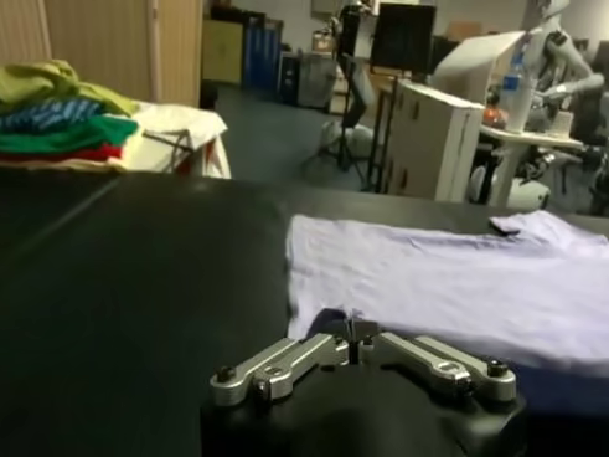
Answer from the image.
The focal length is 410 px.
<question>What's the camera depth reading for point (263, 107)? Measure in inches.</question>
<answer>225.7in.</answer>
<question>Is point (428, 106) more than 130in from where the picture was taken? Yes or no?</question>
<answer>No.</answer>
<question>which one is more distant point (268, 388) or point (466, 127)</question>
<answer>Point (466, 127).</answer>
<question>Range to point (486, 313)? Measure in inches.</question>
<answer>15.9in.</answer>
